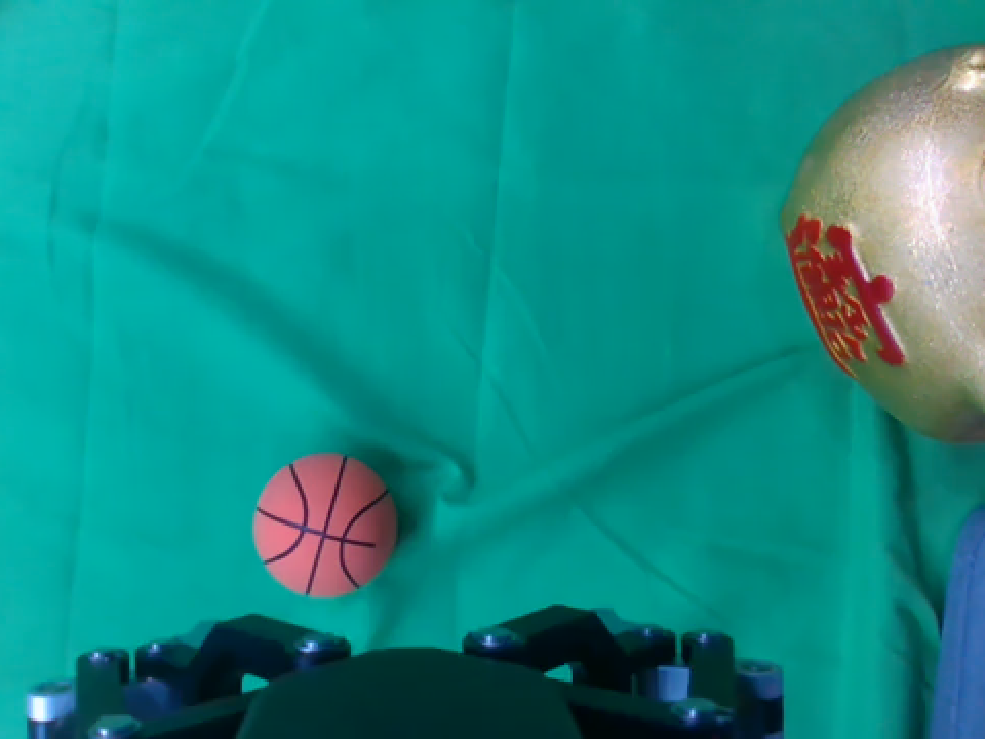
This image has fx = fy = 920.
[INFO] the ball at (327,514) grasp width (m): 0.056
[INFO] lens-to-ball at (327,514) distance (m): 0.364
